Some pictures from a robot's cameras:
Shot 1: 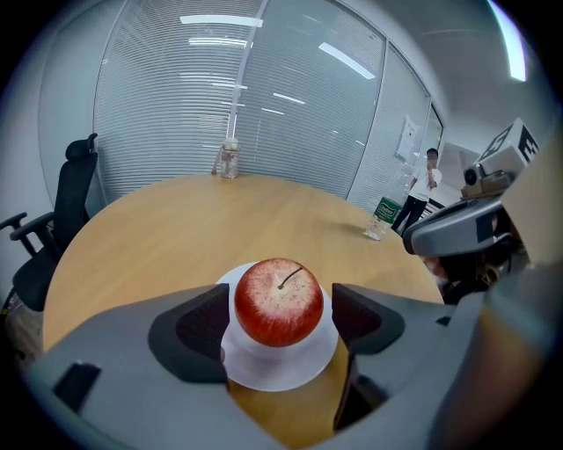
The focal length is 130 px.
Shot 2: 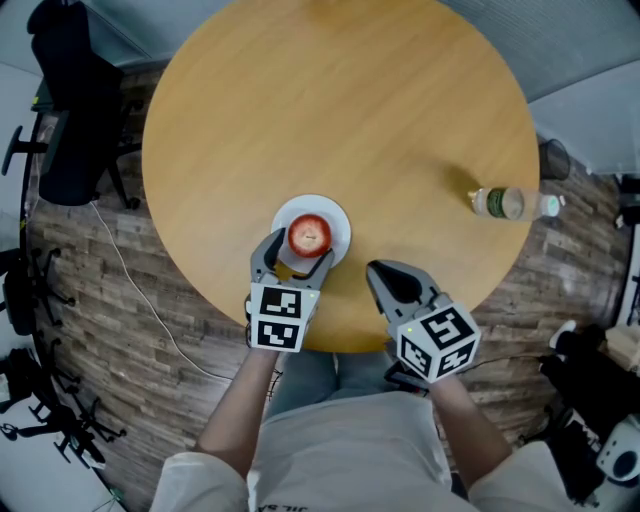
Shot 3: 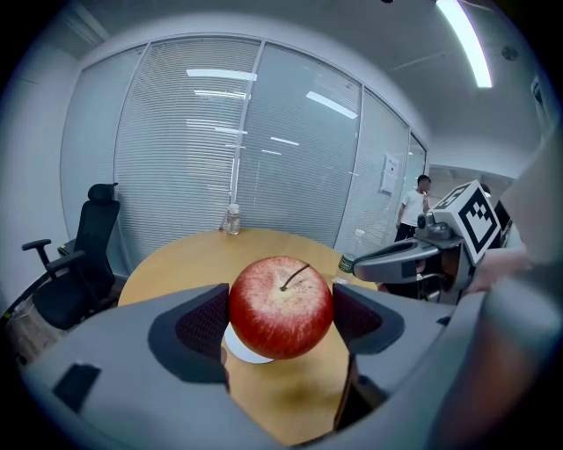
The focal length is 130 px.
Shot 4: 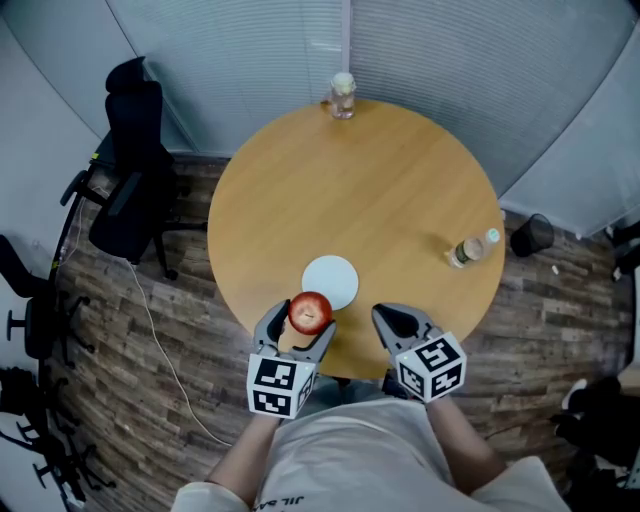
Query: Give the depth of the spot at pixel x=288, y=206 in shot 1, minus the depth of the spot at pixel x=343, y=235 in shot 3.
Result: -0.976 metres
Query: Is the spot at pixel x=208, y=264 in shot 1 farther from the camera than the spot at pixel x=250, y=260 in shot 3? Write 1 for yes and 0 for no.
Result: 0
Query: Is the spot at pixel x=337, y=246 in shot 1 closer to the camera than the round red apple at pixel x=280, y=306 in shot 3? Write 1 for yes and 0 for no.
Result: 0
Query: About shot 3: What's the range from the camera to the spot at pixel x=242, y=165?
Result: 0.892 metres
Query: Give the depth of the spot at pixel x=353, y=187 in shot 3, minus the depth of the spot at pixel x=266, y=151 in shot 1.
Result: 0.454 metres
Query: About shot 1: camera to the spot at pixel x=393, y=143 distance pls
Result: 1.021 metres
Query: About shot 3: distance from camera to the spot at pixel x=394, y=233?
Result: 1.813 metres
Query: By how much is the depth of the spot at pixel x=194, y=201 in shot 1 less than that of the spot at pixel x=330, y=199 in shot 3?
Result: 0.882 metres
